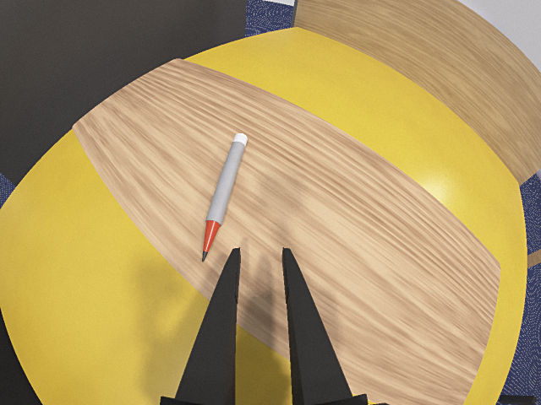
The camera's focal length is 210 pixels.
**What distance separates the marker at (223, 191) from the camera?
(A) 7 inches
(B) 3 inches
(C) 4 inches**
A

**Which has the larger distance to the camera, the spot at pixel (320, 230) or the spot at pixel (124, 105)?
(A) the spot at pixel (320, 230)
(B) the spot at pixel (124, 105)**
B

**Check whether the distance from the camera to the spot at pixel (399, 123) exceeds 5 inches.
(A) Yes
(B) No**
A

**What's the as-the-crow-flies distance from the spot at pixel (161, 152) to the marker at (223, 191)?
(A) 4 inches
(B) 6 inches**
A

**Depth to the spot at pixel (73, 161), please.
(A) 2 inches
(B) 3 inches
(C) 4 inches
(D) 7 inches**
D

